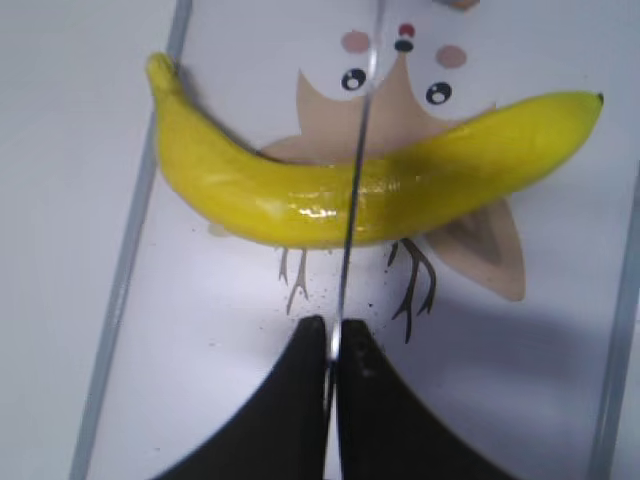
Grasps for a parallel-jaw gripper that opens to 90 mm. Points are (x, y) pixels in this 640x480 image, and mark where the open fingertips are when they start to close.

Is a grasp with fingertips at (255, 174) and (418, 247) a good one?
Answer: No

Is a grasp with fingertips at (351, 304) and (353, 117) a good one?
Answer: Yes

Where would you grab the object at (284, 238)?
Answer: [[326, 279], [349, 141]]

